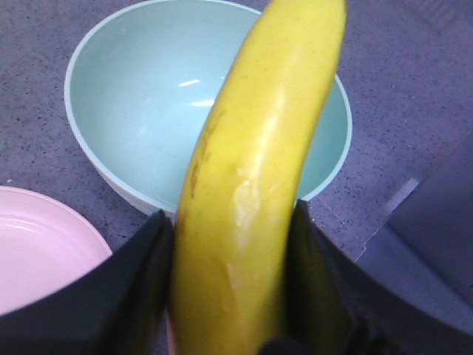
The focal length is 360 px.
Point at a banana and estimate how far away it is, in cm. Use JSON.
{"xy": [235, 207], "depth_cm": 10.4}
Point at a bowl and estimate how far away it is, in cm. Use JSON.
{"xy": [146, 73], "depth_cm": 31.3}
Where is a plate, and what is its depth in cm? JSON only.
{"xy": [52, 247], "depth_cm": 25.5}
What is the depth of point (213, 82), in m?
0.34
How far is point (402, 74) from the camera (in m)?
0.45
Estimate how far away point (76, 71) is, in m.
0.23
